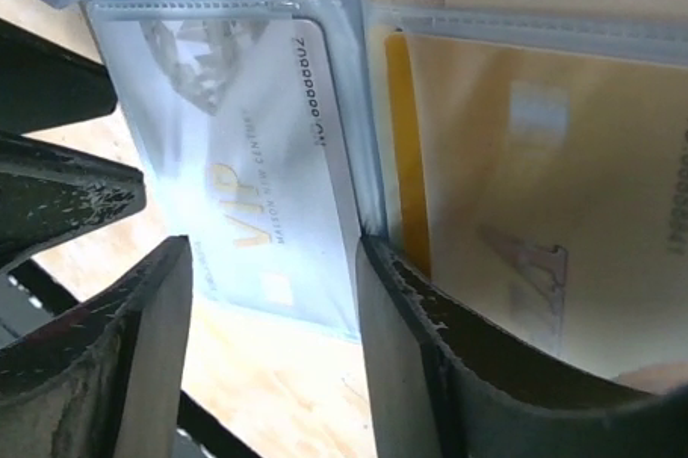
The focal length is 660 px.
Which direction, right or left, would a robot push the white VIP card @ column 223, row 80 to get it to the yellow credit card @ column 570, row 167? Right.
Is the white VIP card @ column 223, row 80 located up or down from the yellow credit card @ column 570, row 167, as seen in the picture? Up.
